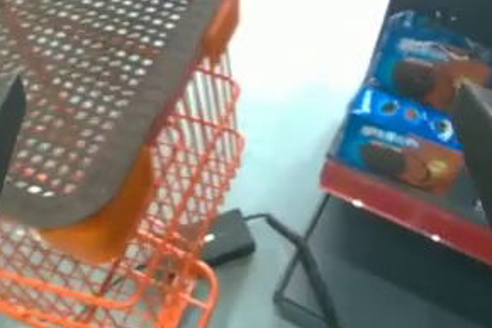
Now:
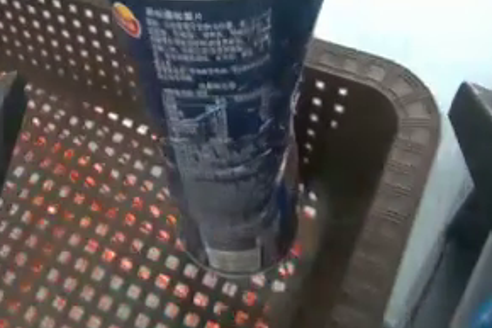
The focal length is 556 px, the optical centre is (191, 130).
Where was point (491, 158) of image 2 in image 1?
on the gripper
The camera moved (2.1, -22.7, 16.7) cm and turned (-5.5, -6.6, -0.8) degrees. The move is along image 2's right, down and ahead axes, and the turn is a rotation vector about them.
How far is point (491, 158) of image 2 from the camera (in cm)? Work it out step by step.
Same point in image 1: it moves with the camera, so can't triangulate
Estimated depth ≈ 11.1 cm
